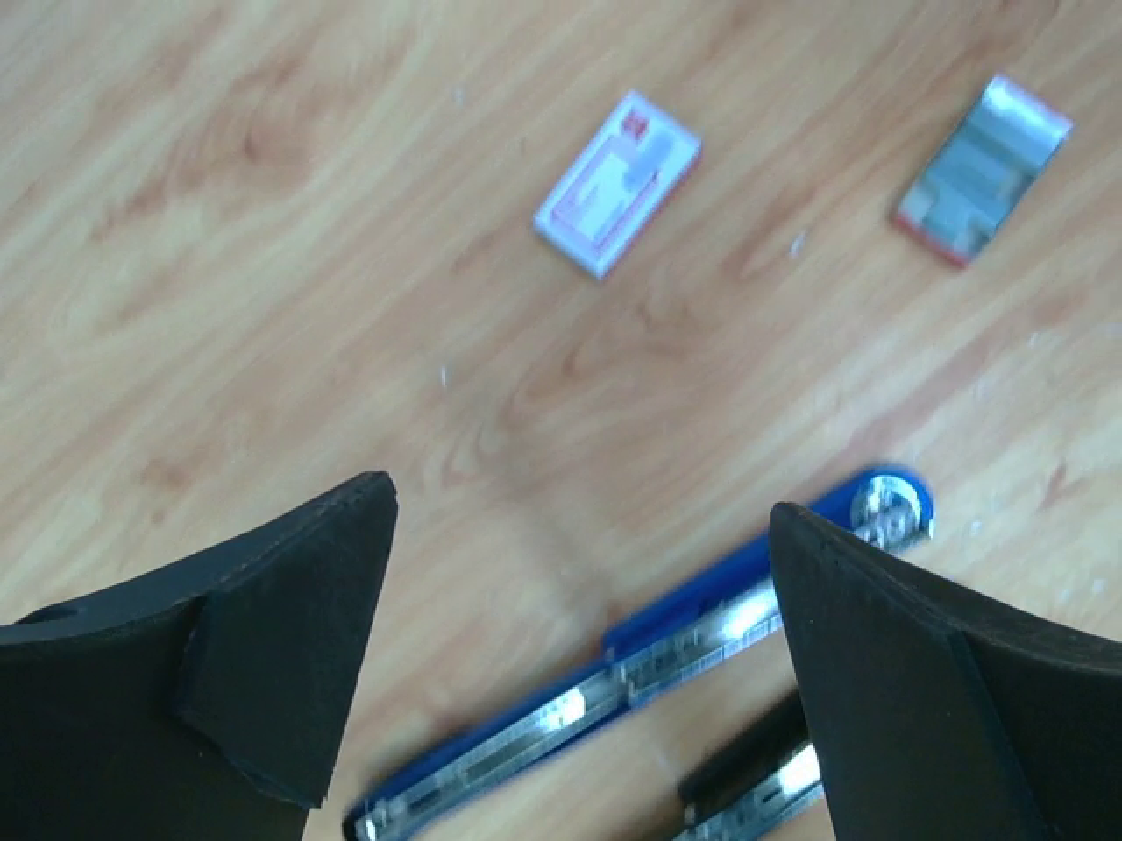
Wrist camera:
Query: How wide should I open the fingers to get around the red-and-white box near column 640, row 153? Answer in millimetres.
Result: 40 millimetres
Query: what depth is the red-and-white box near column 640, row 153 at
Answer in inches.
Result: 11.3 inches
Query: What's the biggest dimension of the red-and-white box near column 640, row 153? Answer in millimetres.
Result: 72 millimetres
